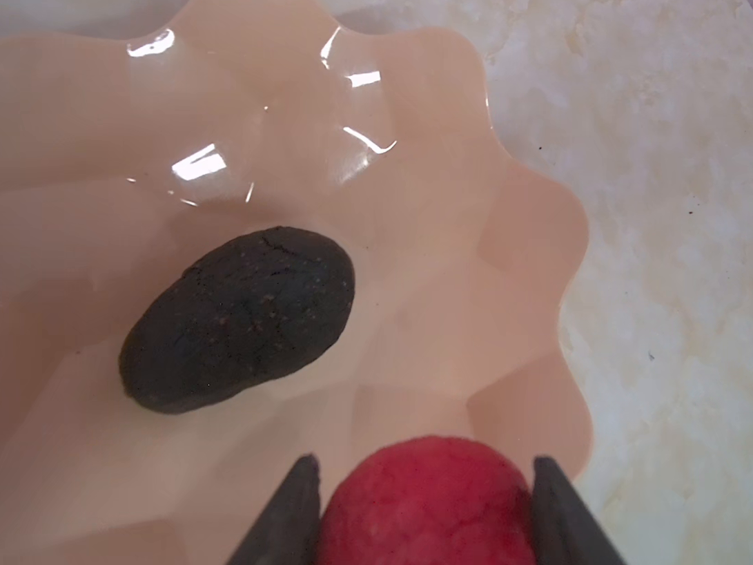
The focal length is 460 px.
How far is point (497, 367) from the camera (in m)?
0.217
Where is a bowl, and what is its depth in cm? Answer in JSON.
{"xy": [221, 128], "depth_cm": 21.5}
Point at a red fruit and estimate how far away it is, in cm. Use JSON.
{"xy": [423, 548], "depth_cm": 7.4}
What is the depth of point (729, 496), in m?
0.289
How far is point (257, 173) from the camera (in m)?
0.227
